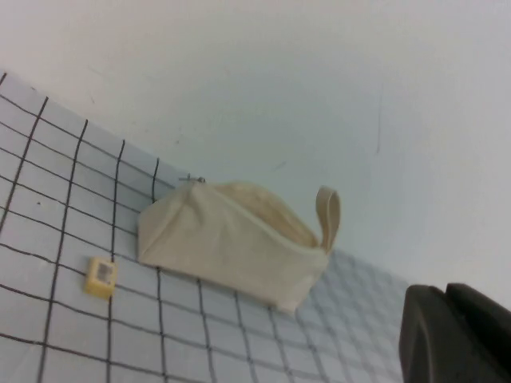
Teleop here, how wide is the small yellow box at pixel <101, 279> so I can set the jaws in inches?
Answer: 1 inch
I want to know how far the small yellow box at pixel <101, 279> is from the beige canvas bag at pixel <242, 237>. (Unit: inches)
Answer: 5 inches
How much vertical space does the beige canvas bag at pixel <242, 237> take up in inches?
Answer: 5 inches
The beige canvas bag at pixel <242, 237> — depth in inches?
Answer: 18 inches
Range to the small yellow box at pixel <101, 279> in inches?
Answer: 16 inches
